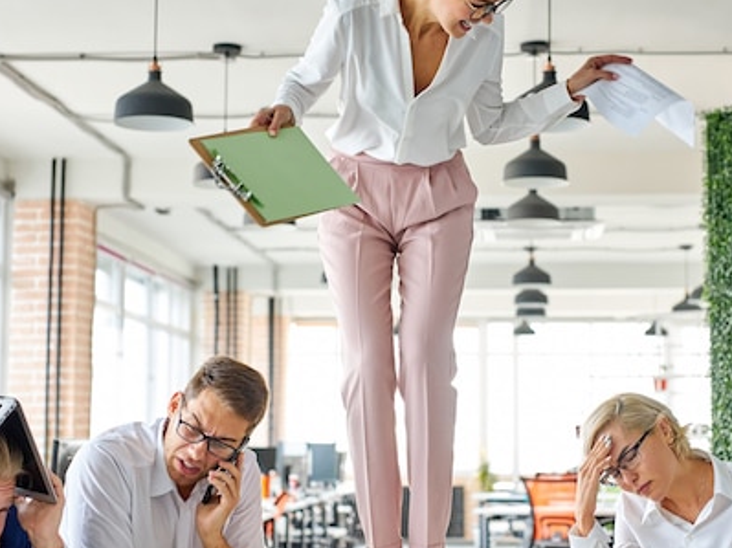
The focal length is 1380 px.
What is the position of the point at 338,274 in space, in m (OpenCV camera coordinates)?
(-0.05, 0.00, 2.59)

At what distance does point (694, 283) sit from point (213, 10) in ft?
33.9

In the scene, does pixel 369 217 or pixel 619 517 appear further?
pixel 619 517

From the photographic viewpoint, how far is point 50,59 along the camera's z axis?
8.39m

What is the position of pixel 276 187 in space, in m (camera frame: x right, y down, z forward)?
(-0.15, -0.14, 2.30)

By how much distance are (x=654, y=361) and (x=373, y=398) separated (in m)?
17.6

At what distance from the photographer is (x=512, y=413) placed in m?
19.7

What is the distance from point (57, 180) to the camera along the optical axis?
36.7 feet

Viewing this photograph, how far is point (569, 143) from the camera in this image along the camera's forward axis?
10482mm

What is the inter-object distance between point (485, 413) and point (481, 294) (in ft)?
9.14

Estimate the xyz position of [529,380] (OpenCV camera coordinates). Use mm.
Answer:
(2359, 1539, 19825)

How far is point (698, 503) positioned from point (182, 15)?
503 cm

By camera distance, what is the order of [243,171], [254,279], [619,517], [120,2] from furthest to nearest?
[254,279], [120,2], [619,517], [243,171]

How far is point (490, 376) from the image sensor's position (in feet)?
65.0

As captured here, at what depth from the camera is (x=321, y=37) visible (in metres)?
2.52

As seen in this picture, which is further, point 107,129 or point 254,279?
point 254,279

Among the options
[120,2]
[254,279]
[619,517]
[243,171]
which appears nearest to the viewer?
[243,171]

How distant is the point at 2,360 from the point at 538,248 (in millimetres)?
6274

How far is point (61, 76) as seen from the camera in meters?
8.81

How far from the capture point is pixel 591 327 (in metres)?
19.8

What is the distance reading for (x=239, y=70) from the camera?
8545mm

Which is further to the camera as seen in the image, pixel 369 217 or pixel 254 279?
pixel 254 279

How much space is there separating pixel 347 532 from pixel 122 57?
27.1ft
